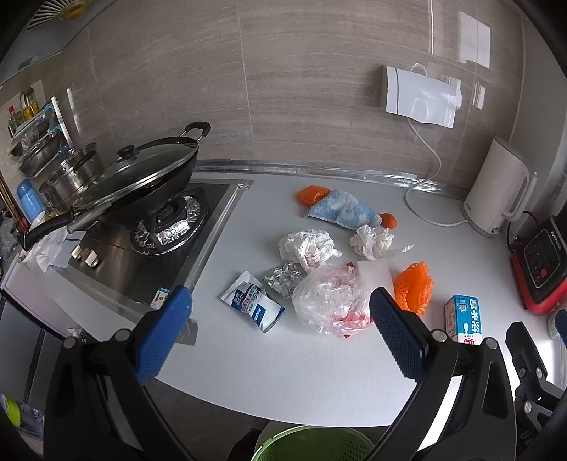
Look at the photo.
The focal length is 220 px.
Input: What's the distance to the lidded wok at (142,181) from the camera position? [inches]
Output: It's roughly 11.7 in from the lens.
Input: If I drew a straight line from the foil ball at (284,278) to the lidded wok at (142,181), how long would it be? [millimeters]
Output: Best guess: 295 mm.
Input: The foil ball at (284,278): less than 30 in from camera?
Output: yes
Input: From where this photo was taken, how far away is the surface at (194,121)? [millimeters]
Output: 547 mm from the camera.
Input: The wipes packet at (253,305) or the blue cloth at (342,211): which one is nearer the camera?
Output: The wipes packet is nearer the lens.
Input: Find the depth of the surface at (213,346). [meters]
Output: Depth: 0.299 m.
